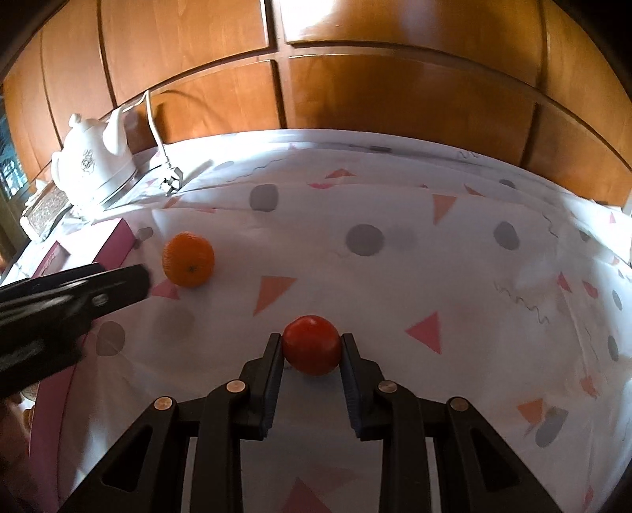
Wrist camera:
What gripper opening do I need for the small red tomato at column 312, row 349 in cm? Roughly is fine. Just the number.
3
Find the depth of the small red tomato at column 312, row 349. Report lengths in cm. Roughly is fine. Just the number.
11
